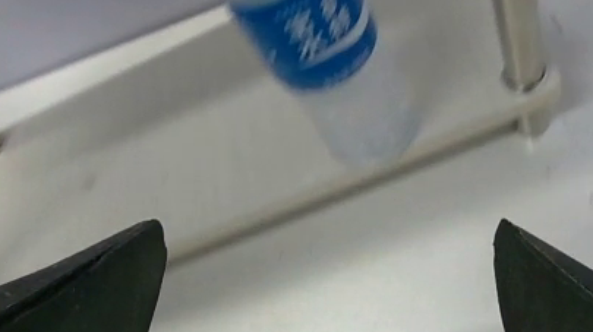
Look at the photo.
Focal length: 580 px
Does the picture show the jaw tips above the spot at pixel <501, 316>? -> yes
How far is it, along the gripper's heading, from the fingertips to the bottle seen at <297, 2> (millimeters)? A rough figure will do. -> 143
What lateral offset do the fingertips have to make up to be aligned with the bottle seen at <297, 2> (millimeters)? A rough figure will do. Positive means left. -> 18
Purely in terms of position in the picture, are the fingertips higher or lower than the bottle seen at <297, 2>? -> lower
